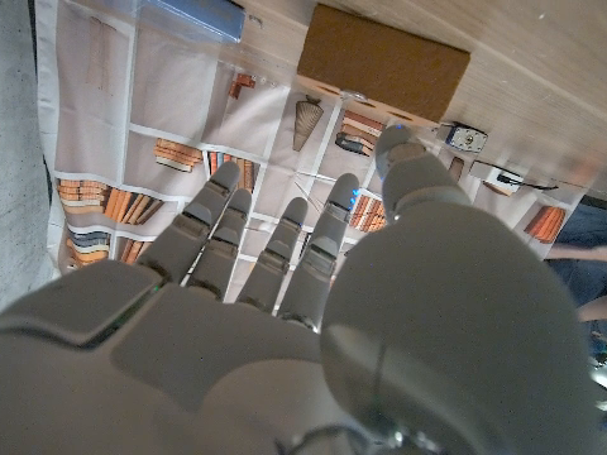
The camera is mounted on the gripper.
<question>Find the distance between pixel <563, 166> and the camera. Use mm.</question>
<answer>503 mm from the camera.</answer>
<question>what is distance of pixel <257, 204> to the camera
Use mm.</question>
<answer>The camera is 839 mm from pixel <257, 204>.</answer>
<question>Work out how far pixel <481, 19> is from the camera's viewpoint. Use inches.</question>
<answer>Pixel <481, 19> sits about 5.8 in away.</answer>
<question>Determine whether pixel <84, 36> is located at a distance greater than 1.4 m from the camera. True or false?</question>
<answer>false</answer>
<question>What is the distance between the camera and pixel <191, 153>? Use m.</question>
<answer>Around 0.733 m.</answer>
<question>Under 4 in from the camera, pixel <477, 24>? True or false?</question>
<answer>false</answer>
